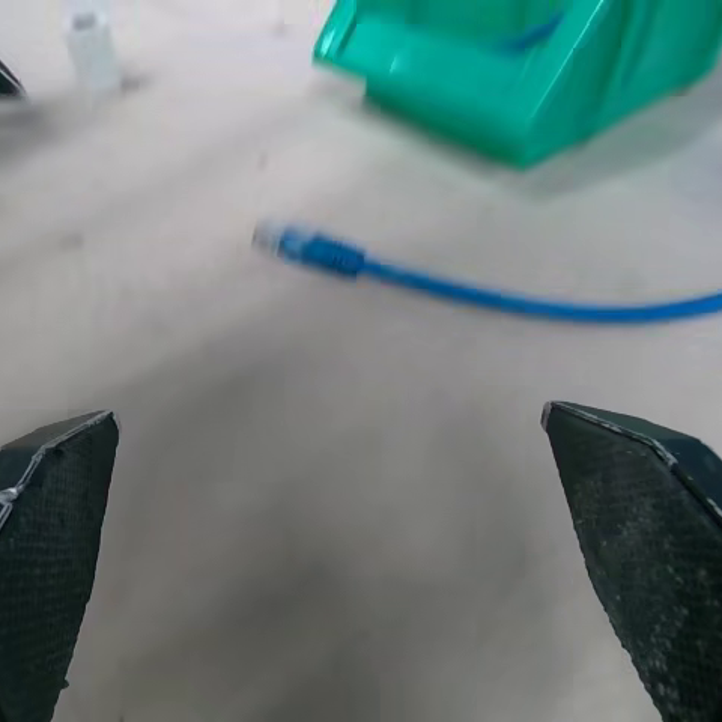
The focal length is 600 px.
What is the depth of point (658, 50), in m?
0.23
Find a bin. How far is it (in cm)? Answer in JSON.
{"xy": [480, 106], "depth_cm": 22.7}
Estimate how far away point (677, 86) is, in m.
0.26
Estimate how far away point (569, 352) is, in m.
0.16
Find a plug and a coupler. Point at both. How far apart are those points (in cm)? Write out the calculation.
Plug: pixel (307, 248), depth ≈ 19.6 cm
Coupler: pixel (92, 45), depth ≈ 29.0 cm
Gap in the image plane ≈ 15.6 cm
Depth gap = 29.0 - 19.6 = 9.4 cm
Straight-line distance = √(gap in the image plane² + depth gap²) = √(15.6² + 9.4²) = 18.2 cm
